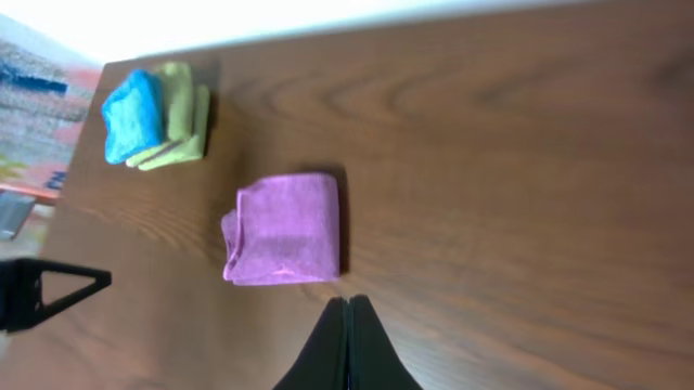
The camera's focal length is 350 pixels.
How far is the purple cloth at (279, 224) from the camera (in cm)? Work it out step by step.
Real span: about 12.0 cm
Edge pixels: (278, 176), (282, 283)
Span in pixels = sqrt((282 - 278)^2 + (283 - 176)^2) = 107 px
Depth = focal length * real span / span in pixels = 350 * 12.0 / 107 = 39.3 cm
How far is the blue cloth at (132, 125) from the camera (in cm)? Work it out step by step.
Real span: about 12.2 cm
Edge pixels: (131, 74), (134, 154)
Span in pixels = sqrt((134 - 131)^2 + (154 - 74)^2) = 80 px
Depth = focal length * real span / span in pixels = 350 * 12.2 / 80 = 53.4 cm
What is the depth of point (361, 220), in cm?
38.7
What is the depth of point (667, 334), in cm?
24.3
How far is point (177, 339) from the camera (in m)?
0.50
